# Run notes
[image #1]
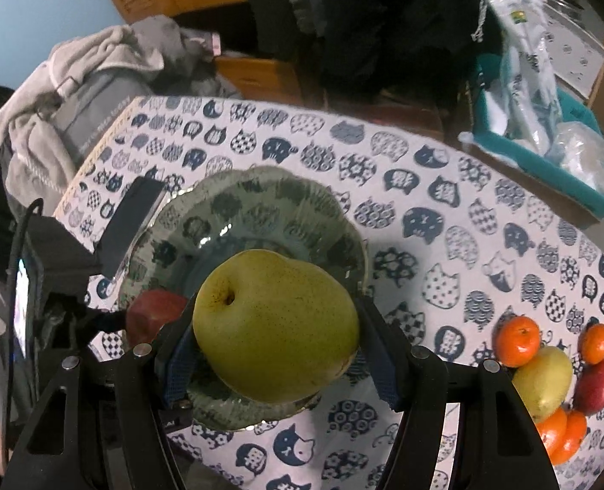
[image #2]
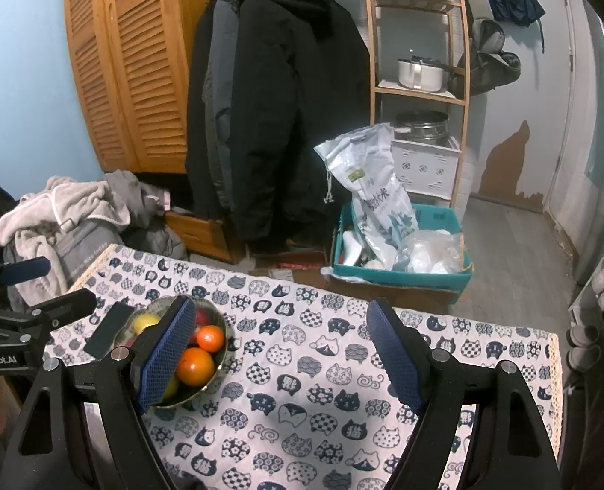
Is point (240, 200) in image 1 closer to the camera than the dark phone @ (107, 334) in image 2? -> Yes
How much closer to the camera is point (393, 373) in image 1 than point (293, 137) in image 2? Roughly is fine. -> 560 mm
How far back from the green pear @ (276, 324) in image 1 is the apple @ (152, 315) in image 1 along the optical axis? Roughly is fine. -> 93 mm
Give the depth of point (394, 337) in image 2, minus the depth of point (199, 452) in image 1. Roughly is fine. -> -92 mm
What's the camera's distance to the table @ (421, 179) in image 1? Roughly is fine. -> 246 mm
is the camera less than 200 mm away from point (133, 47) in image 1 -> No
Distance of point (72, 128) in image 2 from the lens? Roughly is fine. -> 804 mm
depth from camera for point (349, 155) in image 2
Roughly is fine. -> 576 mm
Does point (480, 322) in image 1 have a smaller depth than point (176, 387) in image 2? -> Yes
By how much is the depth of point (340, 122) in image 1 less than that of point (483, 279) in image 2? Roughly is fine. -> 674 mm
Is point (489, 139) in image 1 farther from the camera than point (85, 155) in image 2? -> No
